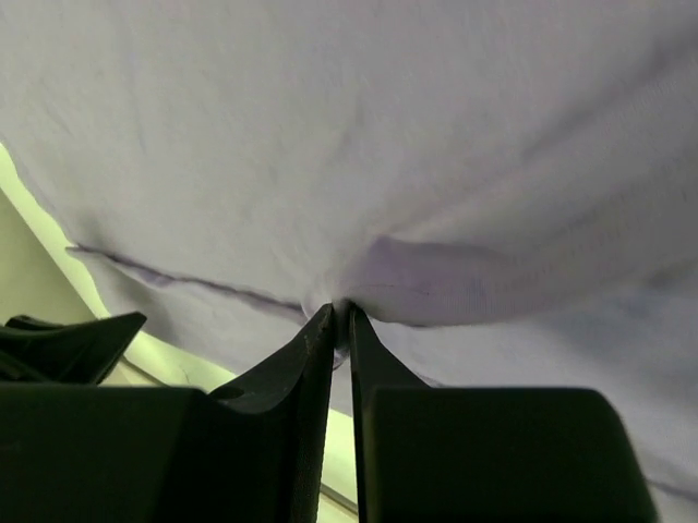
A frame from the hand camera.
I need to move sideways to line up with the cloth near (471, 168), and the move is 4.0 cm right.
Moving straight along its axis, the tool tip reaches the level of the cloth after 2.5 cm.
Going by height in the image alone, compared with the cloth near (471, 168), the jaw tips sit lower.
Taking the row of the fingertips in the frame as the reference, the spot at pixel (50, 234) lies above it.
